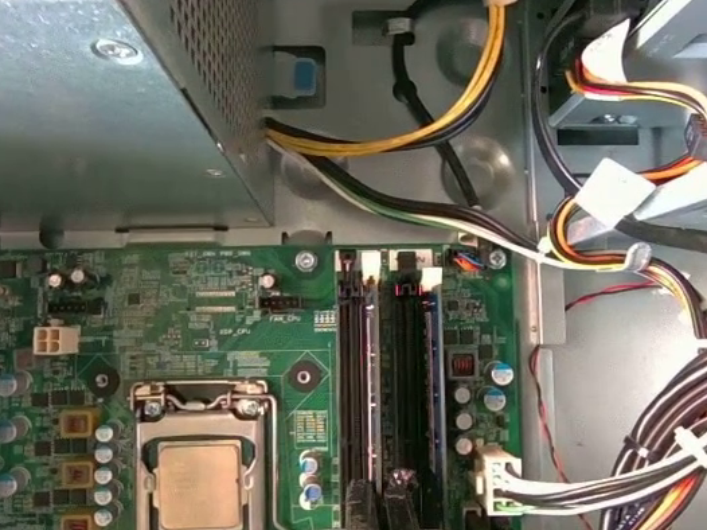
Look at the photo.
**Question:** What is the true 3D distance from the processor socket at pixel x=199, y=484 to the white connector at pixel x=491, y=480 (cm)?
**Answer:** around 10.2 cm

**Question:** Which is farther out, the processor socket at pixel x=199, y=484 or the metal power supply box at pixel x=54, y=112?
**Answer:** the processor socket

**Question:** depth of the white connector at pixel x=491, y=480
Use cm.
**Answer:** around 17.3 cm

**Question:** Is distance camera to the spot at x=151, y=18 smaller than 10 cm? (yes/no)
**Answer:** yes

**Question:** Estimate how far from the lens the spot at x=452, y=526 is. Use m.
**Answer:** around 0.182 m

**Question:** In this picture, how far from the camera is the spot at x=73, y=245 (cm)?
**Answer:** around 21.0 cm

